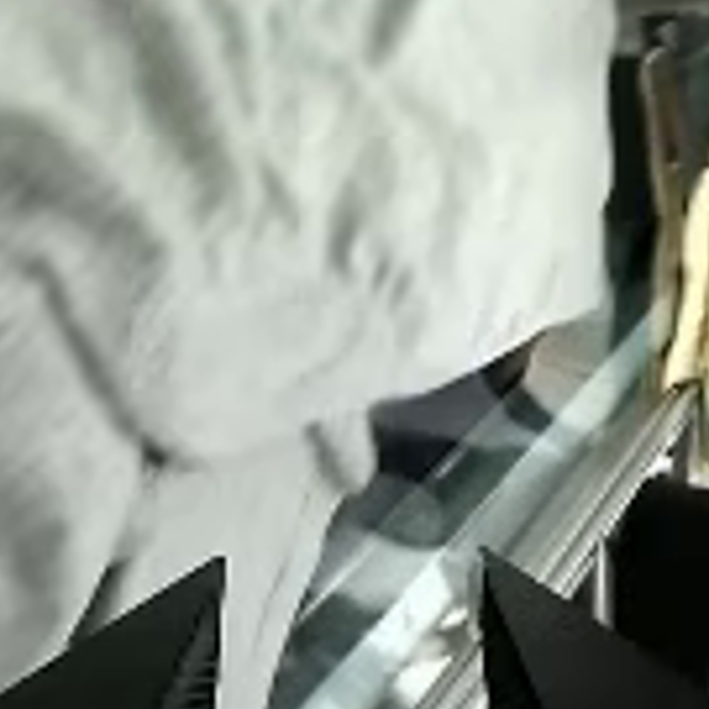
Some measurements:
(1) Of the spot at x=312, y=91 and the spot at x=417, y=464, which sits deeper in the scene?
Solution: spot at x=417, y=464
(2) Figure out whether the spot at x=664, y=102 or the spot at x=407, y=506 is nearer the camera.
Solution: spot at x=407, y=506
(3) How far does the spot at x=275, y=401 lie from the point of view of this shot in cm?
Solution: 45.3
(4) Tell me the distance from the viewpoint to the spot at x=333, y=496. In cm, please.
Solution: 49.9
(5) From the camera, how far is the spot at x=338, y=396 in cm?
Solution: 49.4
